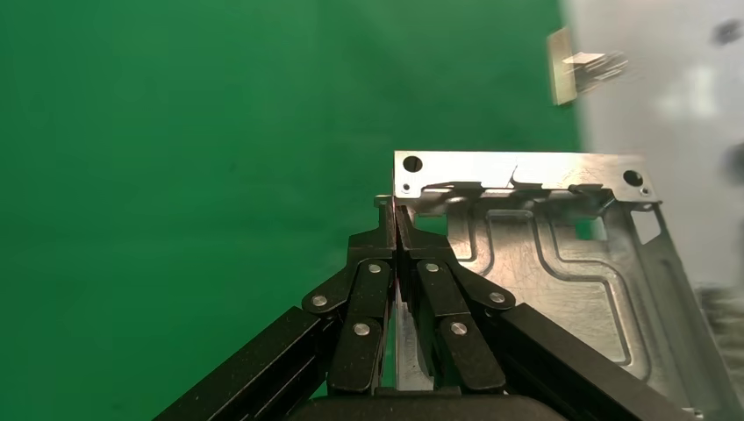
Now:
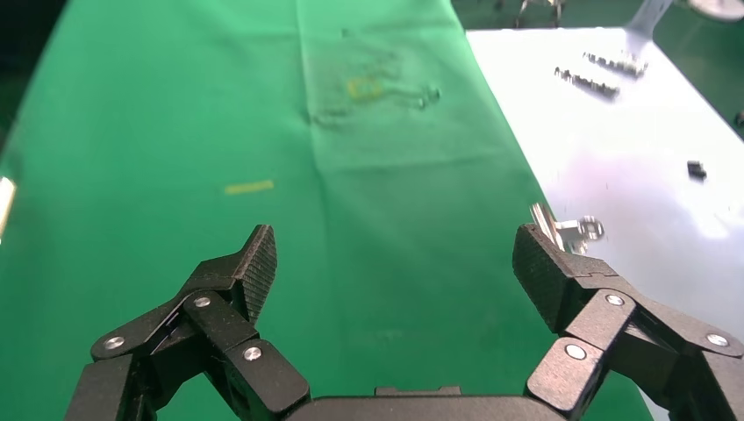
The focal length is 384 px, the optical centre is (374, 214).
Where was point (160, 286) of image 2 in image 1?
[109, 59]
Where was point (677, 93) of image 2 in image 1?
out of view
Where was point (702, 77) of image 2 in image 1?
out of view
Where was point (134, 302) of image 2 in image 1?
[79, 73]
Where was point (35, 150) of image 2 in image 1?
out of view
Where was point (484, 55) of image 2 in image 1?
out of view
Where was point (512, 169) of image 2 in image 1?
out of view
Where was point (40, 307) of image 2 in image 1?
out of view
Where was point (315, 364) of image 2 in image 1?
[287, 163]
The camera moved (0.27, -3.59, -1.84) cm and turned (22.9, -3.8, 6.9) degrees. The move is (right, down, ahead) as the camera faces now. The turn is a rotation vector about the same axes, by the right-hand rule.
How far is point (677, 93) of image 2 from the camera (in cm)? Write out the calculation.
In image 1: out of view, so can't triangulate
Depth by eye ≈ 72.1 cm
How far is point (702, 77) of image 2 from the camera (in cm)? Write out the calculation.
In image 1: out of view, so can't triangulate
Depth by eye ≈ 197.5 cm
